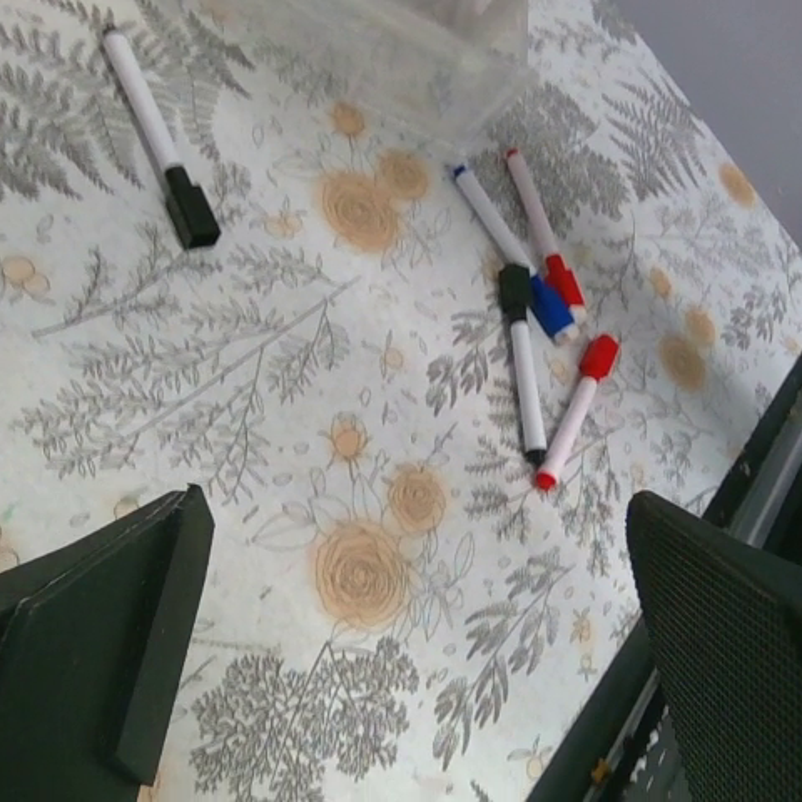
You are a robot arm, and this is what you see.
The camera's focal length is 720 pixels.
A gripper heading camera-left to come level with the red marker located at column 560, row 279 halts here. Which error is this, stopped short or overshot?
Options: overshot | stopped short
overshot
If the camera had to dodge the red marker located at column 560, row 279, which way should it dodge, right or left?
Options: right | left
left
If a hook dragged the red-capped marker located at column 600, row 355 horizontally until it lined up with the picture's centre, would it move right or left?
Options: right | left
left
